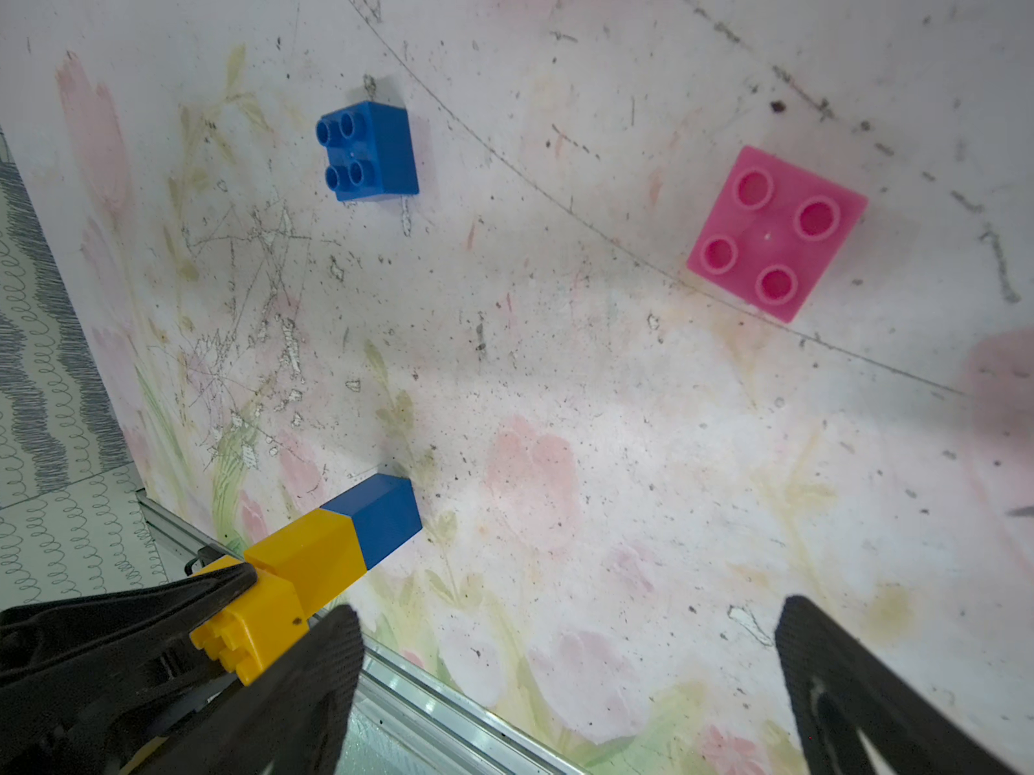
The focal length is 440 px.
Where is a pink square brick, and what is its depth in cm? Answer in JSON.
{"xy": [783, 218], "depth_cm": 10.9}
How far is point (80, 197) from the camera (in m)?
0.399
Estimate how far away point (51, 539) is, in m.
0.541
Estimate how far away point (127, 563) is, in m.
0.604
